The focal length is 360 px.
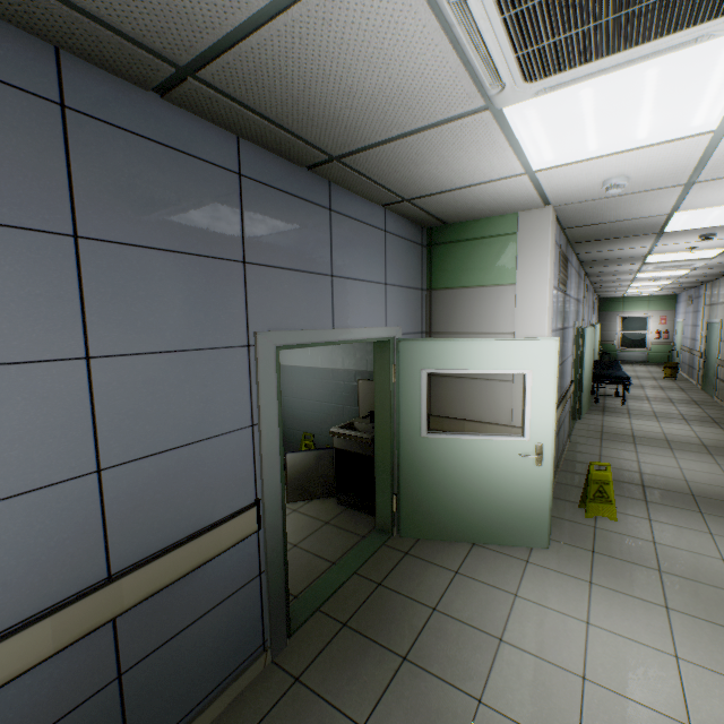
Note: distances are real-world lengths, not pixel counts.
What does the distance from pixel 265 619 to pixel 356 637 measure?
0.69 metres

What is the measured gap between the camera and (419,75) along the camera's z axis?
61.4 inches

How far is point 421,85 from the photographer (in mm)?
1626

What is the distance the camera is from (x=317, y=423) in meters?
5.30

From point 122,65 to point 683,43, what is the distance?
216 centimetres

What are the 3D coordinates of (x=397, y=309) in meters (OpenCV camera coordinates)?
(0.36, -0.53, 3.67)

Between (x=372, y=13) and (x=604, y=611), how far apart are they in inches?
155

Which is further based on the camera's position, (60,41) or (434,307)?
(434,307)

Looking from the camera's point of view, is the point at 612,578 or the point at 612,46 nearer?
the point at 612,46

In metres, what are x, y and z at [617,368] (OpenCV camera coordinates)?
(7.17, 0.17, 10.18)

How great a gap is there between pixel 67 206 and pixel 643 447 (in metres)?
8.06

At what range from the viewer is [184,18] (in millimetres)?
1253

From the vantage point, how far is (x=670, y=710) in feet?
6.79

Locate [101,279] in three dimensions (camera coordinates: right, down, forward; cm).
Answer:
(-110, -35, 153)

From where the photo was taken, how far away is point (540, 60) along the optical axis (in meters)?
1.40

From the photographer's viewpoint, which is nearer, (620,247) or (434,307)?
(434,307)

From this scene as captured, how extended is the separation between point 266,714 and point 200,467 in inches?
59.1

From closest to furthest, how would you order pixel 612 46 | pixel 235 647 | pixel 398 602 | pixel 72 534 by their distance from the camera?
pixel 612 46
pixel 72 534
pixel 235 647
pixel 398 602

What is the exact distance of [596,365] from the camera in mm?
10492

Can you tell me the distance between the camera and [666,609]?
280 cm

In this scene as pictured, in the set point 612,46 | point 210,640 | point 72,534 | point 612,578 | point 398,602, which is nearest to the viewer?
point 612,46

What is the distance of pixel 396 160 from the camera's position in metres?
2.37

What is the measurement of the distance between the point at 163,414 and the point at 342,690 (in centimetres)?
200
